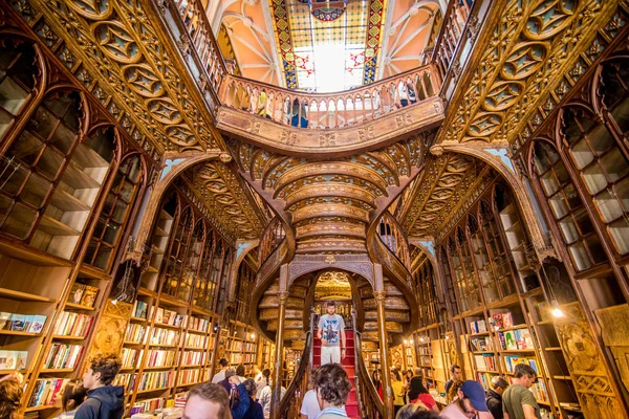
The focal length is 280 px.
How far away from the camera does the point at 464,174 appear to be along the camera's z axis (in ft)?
15.9

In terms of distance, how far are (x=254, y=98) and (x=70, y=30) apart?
8.36 feet

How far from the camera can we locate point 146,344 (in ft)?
13.2

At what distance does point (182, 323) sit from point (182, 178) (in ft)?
8.34

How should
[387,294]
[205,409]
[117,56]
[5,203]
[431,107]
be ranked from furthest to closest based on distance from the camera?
[387,294], [431,107], [117,56], [5,203], [205,409]

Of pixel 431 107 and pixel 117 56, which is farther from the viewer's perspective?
pixel 431 107

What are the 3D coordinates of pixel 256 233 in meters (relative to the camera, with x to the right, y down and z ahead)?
(-1.49, 0.61, 7.30)

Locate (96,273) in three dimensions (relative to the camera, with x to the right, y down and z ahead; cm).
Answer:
(-244, 72, 319)

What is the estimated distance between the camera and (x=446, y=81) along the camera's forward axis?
3.48 metres

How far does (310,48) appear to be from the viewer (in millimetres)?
7527

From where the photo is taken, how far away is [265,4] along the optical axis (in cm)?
657

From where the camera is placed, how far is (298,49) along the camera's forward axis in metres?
7.54

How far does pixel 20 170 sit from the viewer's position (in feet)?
8.14

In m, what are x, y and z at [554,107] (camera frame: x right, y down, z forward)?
(2.76, -1.18, 3.28)

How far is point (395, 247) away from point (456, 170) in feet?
6.39

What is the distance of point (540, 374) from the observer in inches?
143

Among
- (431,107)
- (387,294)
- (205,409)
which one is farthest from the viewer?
(387,294)

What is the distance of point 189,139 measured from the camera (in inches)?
163

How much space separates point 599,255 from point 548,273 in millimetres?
589

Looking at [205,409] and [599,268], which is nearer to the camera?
[205,409]

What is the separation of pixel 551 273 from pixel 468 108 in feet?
7.27

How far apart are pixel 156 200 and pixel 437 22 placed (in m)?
6.67
